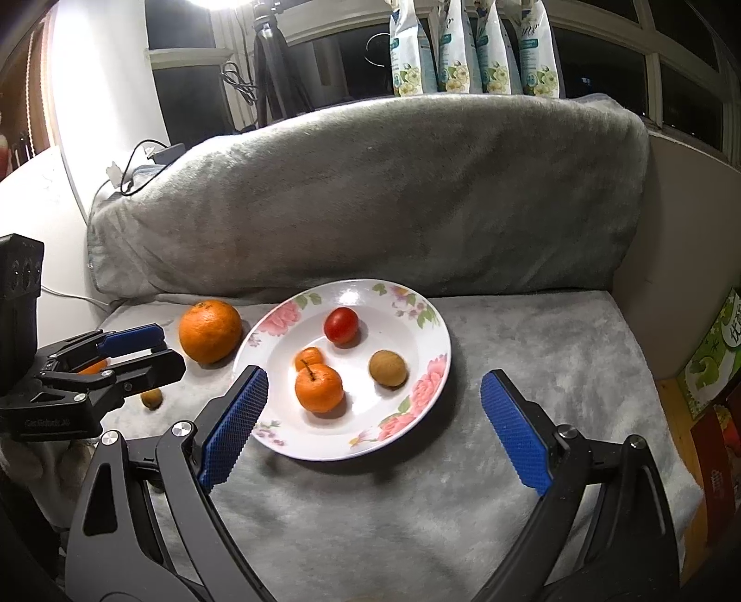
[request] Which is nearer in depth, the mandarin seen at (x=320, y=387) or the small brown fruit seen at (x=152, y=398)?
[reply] the mandarin
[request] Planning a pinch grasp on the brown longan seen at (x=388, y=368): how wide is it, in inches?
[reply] 1.3 in
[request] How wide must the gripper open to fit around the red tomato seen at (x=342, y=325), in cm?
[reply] 3.3 cm
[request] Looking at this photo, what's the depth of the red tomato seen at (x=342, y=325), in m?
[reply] 0.245 m
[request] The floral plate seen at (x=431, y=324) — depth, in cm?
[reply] 22.4 cm
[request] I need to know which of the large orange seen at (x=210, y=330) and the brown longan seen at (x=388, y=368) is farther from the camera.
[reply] the large orange
